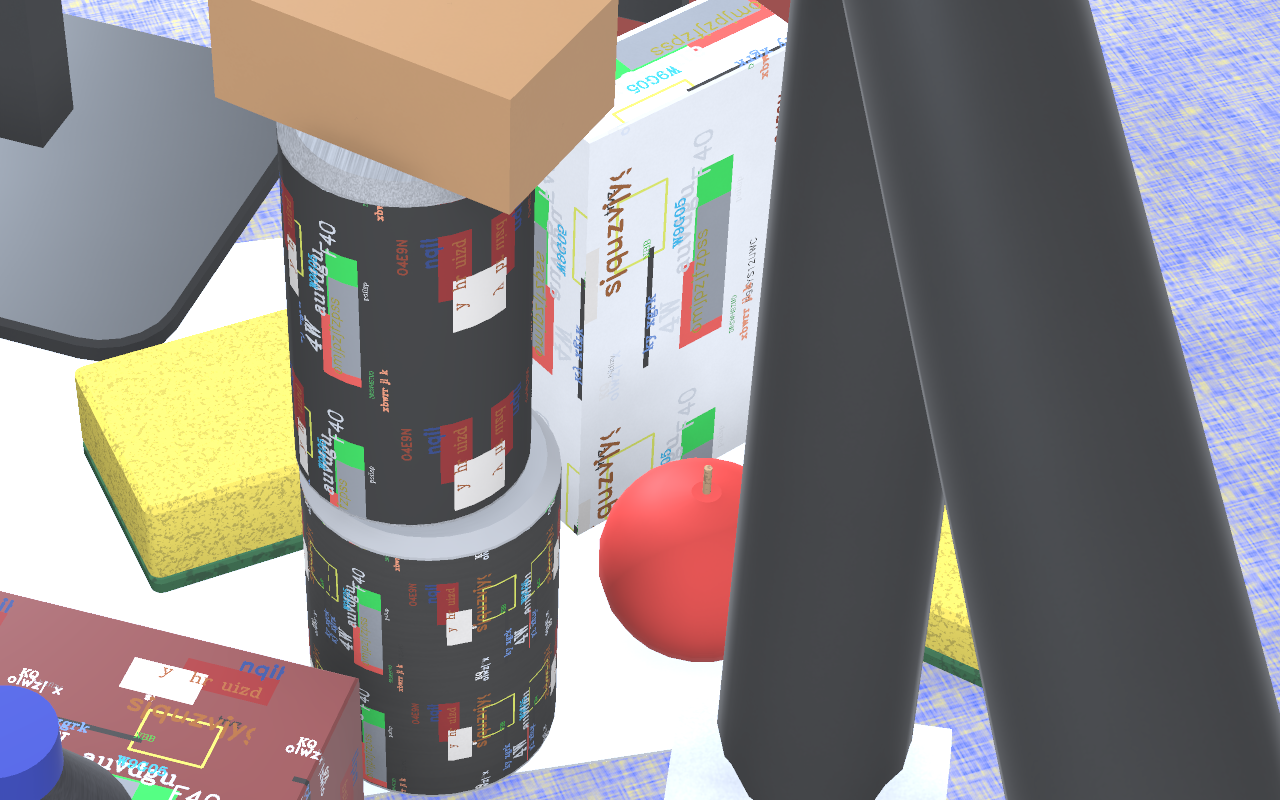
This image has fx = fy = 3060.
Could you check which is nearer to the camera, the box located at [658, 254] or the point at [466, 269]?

point at [466, 269]

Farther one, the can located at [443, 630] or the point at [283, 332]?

point at [283, 332]

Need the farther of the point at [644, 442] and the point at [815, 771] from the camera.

point at [644, 442]

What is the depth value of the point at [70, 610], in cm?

87.4

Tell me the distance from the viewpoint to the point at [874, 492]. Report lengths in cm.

64.6

